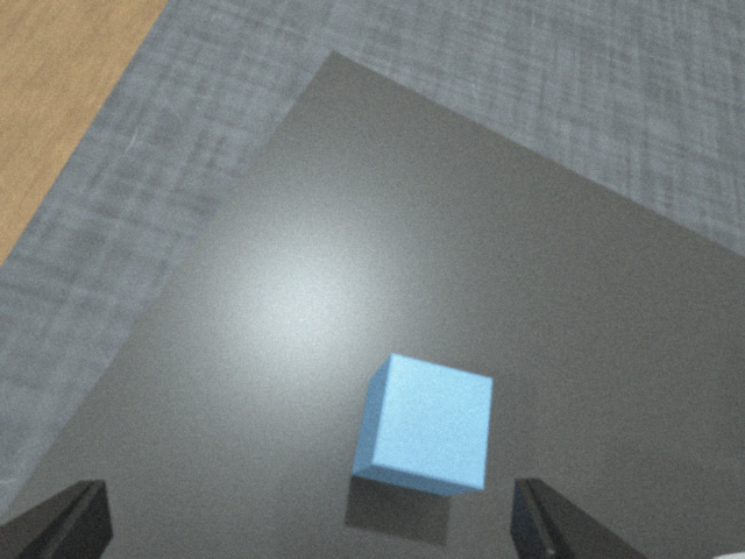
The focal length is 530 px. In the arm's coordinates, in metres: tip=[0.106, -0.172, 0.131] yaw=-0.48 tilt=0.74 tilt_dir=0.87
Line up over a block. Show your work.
Block: pixel (425, 427)
Where the gripper would land if lowered straight down: (291, 513)
Offset right in the picture: about 0.034 m
Offset up in the picture: about 0.021 m
Picture right, in the arm's axes = (cos(yaw), sin(yaw)) = (cos(-0.48), sin(-0.48)) = (0.887, -0.462)
Picture up, in the arm's axes = (-sin(yaw), cos(yaw)) = (0.462, 0.887)
Move = offset right * picture right + offset up * picture up = 0.034 * (0.887, -0.462) + 0.021 * (0.462, 0.887) = (0.040, 0.003) m
Target = tip + move = (0.106, -0.172) + (0.040, 0.003) = (0.146, -0.169) m
Distance to move = sqrt(0.040^2 + 0.003^2) = 0.040 m
Lined up already (within 0.02 m)? 0.040 >= 0.02, so no
